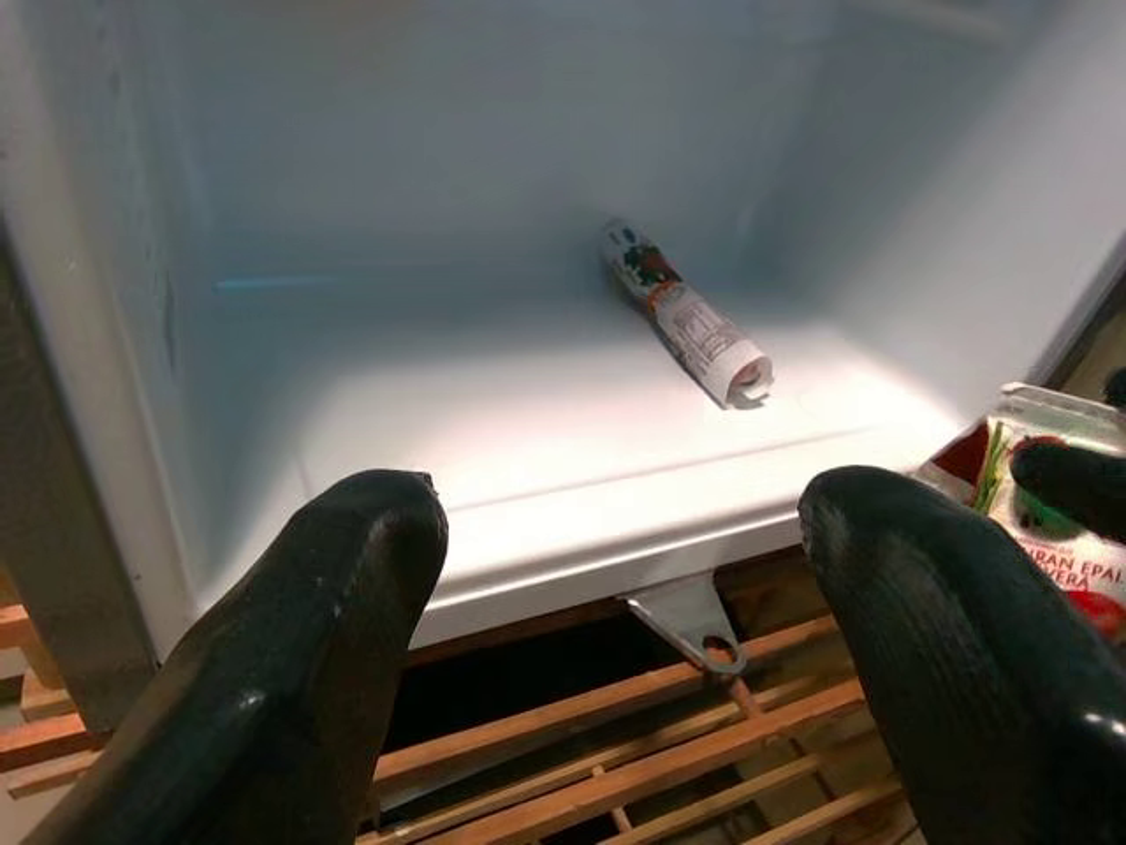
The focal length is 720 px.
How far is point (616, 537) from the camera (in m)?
0.278
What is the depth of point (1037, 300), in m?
0.325
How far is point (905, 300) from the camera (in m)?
0.382
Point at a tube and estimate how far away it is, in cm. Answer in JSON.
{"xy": [688, 317], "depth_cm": 36.3}
